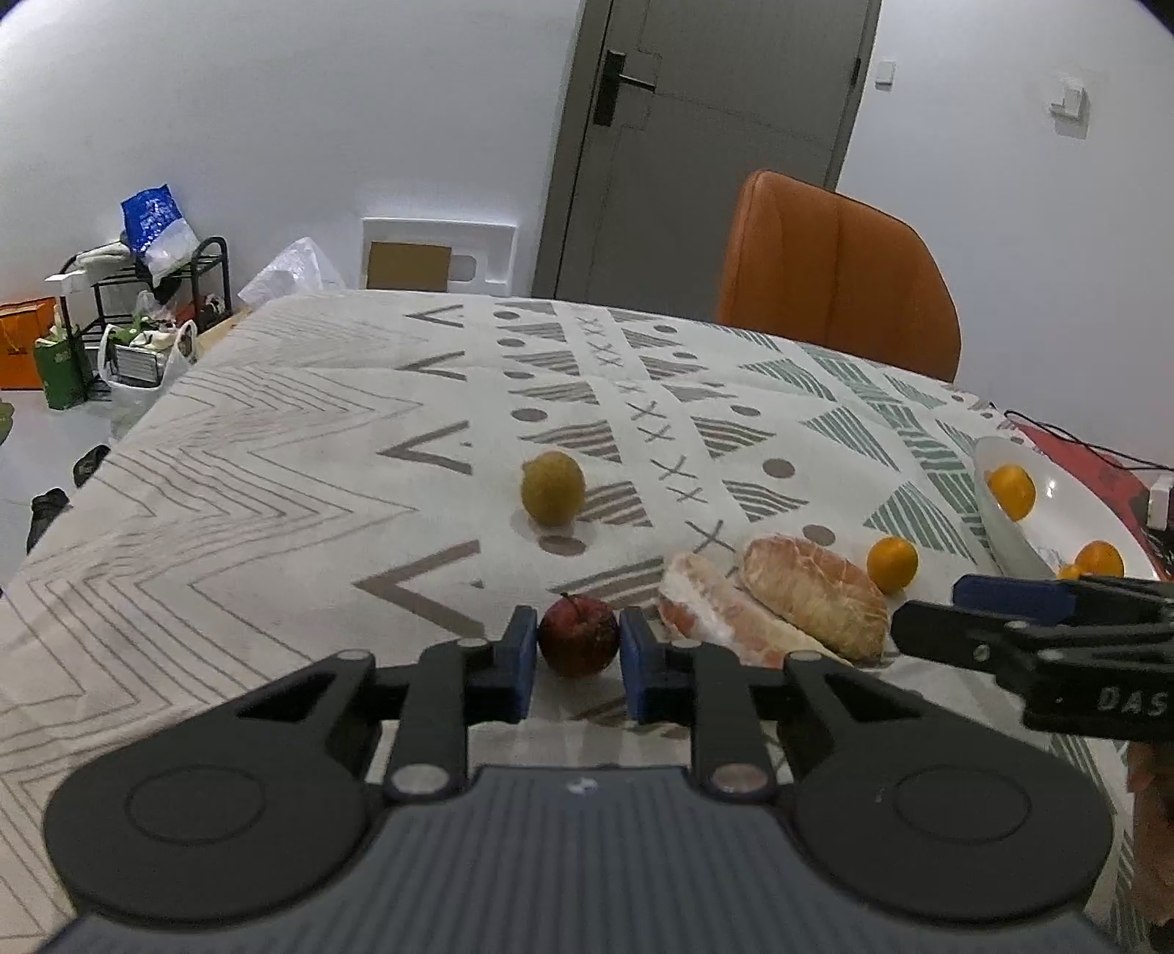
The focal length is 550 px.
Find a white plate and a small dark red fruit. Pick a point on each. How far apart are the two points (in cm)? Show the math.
White plate: pixel (1029, 555), depth ≈ 20.9 cm
Small dark red fruit: pixel (577, 630), depth ≈ 13.5 cm
Difference across the image ≈ 23.1 cm
Depth difference = 20.9 − 13.5 = 7.4 cm
Distance = √(difference across the image² + depth difference²) = √(23.1² + 7.4²) = 24.3 cm
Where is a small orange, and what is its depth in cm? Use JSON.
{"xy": [890, 558], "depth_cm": 21.5}
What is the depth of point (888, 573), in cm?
21.5
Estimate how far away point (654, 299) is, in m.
1.631
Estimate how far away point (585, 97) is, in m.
1.223
